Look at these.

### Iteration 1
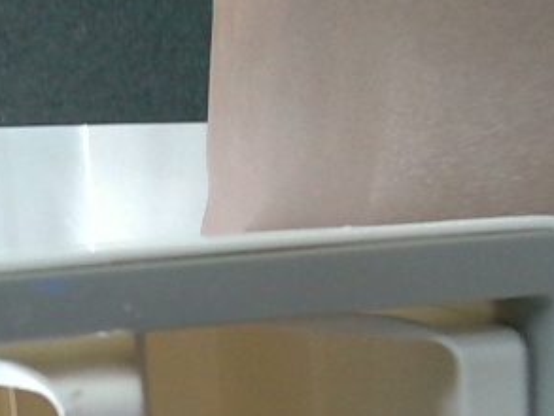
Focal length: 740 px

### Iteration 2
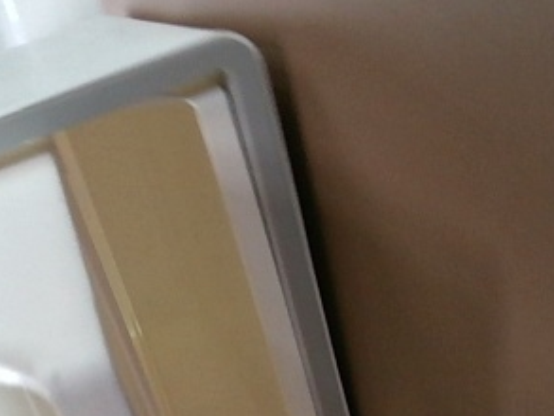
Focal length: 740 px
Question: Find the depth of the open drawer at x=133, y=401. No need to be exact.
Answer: 157mm.

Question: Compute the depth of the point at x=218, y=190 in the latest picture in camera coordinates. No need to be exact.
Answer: 288mm.

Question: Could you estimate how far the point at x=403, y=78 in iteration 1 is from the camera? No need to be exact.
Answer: 231mm.

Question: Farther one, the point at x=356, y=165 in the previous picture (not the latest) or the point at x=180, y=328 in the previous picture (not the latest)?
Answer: The point at x=356, y=165 in the previous picture (not the latest).

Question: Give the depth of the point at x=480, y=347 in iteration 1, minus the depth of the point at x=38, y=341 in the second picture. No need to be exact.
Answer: -35mm.

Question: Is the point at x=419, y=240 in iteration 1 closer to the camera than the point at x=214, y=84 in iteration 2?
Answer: Yes.

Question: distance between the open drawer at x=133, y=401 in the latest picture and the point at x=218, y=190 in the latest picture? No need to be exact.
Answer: 140mm.

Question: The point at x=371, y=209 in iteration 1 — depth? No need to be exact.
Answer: 256mm.

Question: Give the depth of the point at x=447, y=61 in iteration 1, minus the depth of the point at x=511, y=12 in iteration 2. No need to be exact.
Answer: 63mm.

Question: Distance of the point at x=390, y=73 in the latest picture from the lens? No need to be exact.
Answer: 193mm.

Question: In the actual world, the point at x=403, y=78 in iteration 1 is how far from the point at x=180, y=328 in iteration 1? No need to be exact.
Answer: 141mm.

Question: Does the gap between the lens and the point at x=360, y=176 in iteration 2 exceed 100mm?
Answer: Yes.

